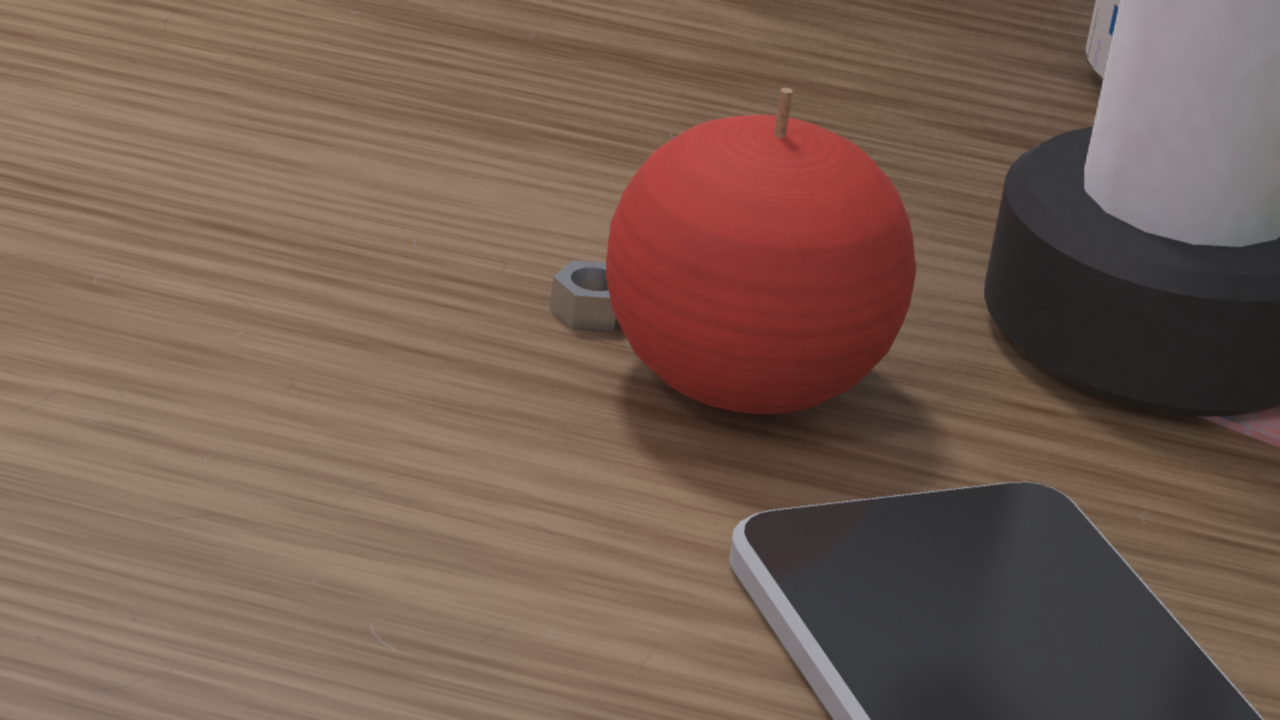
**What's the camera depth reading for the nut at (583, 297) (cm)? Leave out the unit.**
60.7

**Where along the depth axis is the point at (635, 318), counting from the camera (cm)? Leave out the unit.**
56.8

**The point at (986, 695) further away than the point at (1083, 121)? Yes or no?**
No

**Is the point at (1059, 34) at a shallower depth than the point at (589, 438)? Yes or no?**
No

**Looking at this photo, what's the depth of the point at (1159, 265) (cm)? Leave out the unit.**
58.8

